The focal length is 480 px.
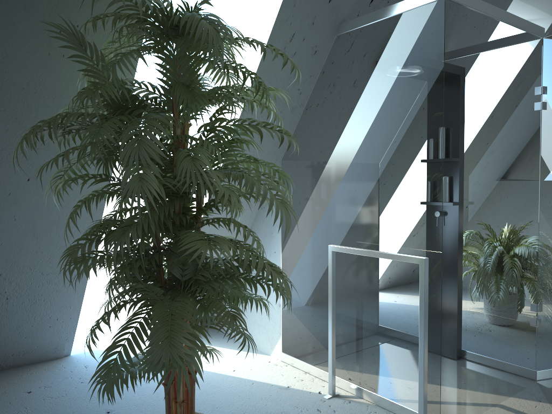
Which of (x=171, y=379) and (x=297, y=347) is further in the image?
(x=297, y=347)

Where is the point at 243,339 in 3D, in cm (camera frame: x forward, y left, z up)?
(204, 14, -57)

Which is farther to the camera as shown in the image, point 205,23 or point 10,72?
point 10,72

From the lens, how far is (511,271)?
3.01 m

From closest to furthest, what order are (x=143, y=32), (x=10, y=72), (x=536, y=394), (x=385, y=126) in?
(x=143, y=32) < (x=10, y=72) < (x=385, y=126) < (x=536, y=394)

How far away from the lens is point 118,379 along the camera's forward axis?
169 cm

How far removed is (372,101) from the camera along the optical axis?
2560mm

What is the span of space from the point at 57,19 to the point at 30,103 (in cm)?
40

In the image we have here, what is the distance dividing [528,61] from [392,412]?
219 centimetres

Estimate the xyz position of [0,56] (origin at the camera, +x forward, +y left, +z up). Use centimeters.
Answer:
(194, 112, 61)

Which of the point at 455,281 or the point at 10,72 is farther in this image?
the point at 455,281

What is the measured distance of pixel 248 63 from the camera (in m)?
2.69

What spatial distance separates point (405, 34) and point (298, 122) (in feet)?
2.93

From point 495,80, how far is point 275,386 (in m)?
2.35

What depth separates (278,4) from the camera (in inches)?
96.8

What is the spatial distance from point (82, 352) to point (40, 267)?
99cm

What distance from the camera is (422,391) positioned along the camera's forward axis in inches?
87.2

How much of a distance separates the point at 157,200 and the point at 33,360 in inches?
87.5

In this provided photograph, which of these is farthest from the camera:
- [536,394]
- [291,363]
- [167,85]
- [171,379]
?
[291,363]

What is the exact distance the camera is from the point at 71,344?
10.9 feet

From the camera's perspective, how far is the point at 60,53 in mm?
2055

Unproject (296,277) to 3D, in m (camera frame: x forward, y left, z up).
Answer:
(3.11, -0.13, -0.46)

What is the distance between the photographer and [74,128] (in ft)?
5.81
